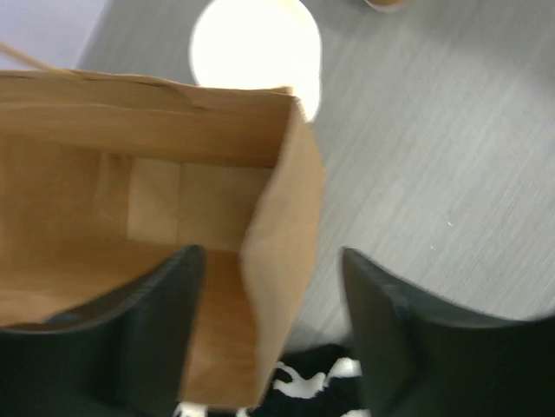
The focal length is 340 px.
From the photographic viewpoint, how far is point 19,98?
7.21 inches

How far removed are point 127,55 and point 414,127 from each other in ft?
1.266

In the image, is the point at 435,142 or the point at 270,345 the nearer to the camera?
the point at 270,345

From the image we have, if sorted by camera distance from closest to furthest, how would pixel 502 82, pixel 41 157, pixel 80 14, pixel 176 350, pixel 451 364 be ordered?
pixel 451 364, pixel 176 350, pixel 41 157, pixel 502 82, pixel 80 14

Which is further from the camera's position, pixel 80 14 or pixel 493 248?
pixel 80 14

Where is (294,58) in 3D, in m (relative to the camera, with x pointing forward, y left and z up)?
(0.228, -0.011, 0.102)

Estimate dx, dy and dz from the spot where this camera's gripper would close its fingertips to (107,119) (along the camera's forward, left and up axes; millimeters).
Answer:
(72, 109, 78)

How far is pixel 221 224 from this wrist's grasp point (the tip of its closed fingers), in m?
0.299

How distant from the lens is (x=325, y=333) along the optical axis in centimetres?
43.5

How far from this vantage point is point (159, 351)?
0.100 m

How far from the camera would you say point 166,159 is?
0.420 m

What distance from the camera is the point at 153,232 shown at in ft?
1.474

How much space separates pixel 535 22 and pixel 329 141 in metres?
0.257

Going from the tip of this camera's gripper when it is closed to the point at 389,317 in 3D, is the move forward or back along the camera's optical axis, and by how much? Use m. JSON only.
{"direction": "back", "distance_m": 0.058}

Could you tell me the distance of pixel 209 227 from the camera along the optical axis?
0.443m

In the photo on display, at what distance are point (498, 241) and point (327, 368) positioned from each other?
0.818ft

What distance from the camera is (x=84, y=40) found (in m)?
0.459

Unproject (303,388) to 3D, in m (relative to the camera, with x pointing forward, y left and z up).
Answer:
(0.366, -0.027, -0.193)

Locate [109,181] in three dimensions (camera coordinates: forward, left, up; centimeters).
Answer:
(40.3, 20.1, 3.5)

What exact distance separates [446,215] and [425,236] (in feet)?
0.114

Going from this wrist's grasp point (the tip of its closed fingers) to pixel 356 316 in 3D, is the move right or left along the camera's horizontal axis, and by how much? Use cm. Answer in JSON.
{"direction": "right", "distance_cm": 3.3}

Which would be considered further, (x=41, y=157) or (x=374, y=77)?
(x=374, y=77)

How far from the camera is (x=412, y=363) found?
0.077m

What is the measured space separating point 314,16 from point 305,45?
0.225 metres

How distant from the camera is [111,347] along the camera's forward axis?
0.070m

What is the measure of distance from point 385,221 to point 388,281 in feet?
1.080

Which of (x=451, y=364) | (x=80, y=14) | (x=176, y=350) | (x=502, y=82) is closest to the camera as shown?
(x=451, y=364)
